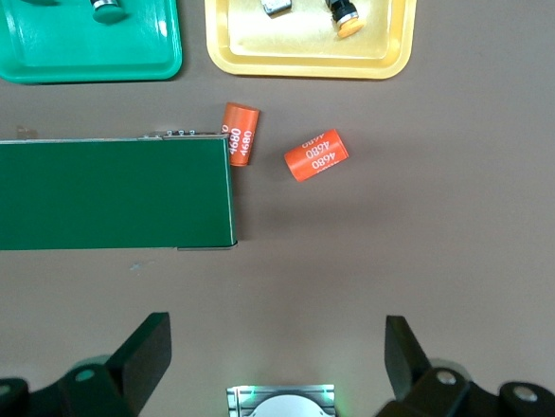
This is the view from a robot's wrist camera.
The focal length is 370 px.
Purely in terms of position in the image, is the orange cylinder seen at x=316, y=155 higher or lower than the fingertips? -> Higher.
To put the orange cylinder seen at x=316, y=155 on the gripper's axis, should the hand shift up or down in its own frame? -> Up.
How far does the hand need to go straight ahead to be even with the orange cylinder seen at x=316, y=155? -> 13.8 in.
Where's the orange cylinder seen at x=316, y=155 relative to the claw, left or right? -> Right.
